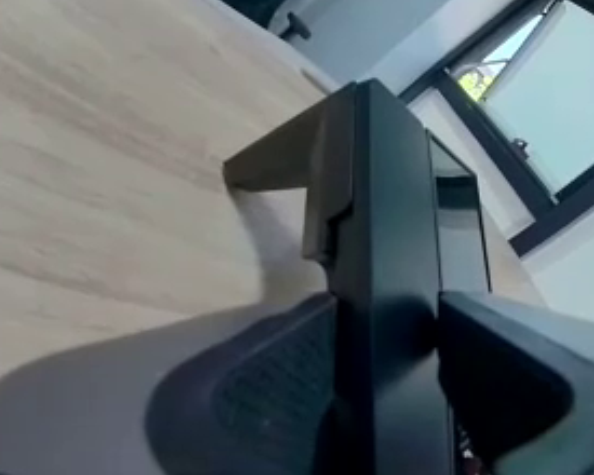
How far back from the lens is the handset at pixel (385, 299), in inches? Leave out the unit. 4.0
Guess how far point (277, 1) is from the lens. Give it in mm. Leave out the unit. 1072
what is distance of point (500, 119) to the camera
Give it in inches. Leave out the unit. 50.9
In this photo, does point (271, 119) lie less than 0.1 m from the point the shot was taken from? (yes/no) no
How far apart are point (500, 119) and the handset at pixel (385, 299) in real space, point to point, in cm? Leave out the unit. 161.8
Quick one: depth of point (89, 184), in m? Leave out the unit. 0.123
